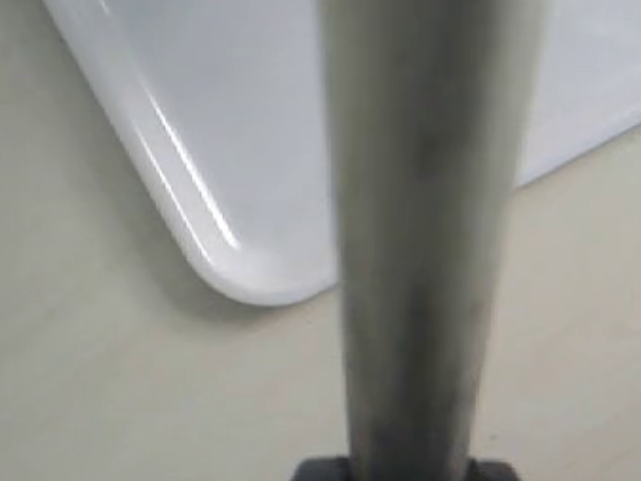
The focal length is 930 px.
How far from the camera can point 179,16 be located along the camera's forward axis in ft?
1.06

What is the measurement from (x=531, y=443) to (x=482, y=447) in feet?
0.06

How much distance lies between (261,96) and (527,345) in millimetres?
130

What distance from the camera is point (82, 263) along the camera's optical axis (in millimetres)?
322

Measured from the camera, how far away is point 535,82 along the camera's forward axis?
1.073 feet

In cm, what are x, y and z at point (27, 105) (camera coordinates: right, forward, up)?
(-9.5, 32.1, 4.4)

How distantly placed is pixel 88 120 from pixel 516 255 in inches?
6.09

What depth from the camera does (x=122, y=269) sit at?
0.32 meters

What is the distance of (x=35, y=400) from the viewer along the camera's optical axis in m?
0.32

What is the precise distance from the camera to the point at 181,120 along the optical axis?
0.32 metres

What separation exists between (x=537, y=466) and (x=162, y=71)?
0.633 ft

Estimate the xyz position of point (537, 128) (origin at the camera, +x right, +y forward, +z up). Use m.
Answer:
(0.078, 0.335, 0.041)

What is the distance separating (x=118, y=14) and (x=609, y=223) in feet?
0.61

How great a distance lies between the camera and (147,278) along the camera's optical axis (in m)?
0.32

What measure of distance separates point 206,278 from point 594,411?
0.15 m

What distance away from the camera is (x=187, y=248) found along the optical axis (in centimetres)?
32.0

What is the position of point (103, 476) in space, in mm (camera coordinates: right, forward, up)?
(-73, 323, -80)

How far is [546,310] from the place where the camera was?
33.7cm
